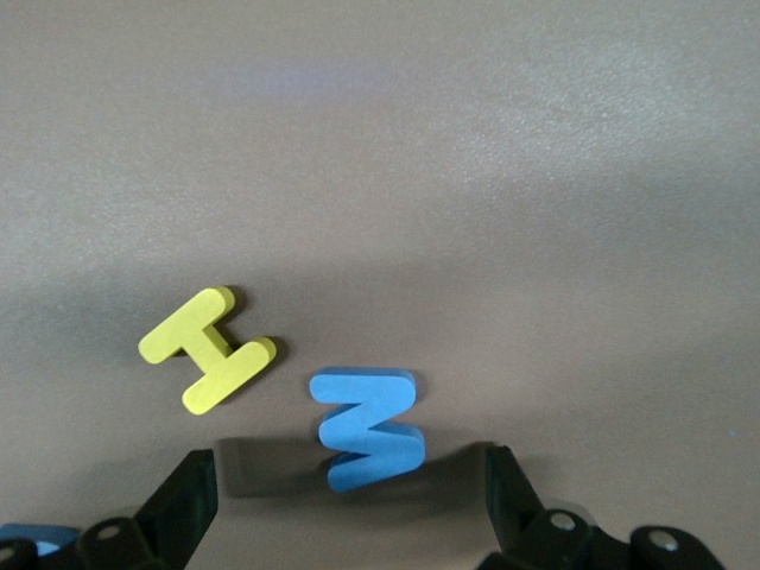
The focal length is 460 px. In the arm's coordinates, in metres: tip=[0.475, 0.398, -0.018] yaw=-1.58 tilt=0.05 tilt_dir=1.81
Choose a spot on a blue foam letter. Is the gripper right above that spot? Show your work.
Blue foam letter: pixel (384, 448)
Going straight down, the gripper lands at: (352, 454)
Error right in the picture ≈ 0.012 m
Error up in the picture ≈ 0.011 m
Picture right, in the arm's axes = (cos(yaw), sin(yaw)) = (cos(-1.58), sin(-1.58)) = (-0.009, -1.000)
Picture up, in the arm's axes = (-sin(yaw), cos(yaw)) = (1.000, -0.009)
Move = error right × picture right + error up × picture up = 0.012 × (-0.009, -1.000) + 0.011 × (1.000, -0.009) = (0.011, -0.012) m
New position = tip + move = (0.475, 0.398) + (0.011, -0.012) = (0.486, 0.386) m
Length of the move = √(0.011² + (-0.012)²) = 0.016 m
Lined up (within 0.02 m)? 0.016 < 0.02, so yes
